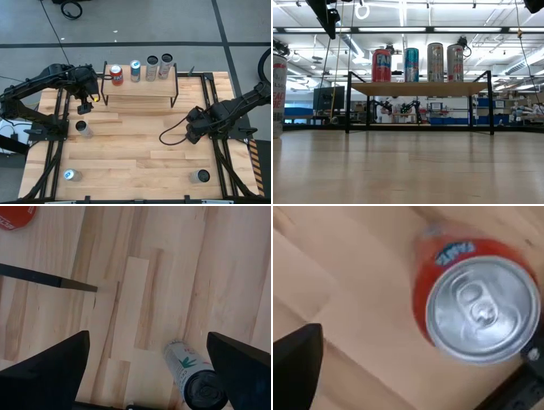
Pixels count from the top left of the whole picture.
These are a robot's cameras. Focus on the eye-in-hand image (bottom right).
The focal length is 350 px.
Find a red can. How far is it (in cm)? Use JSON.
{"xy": [479, 299], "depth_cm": 15.6}
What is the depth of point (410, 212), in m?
0.269
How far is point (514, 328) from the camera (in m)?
0.161
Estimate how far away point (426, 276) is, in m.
0.167
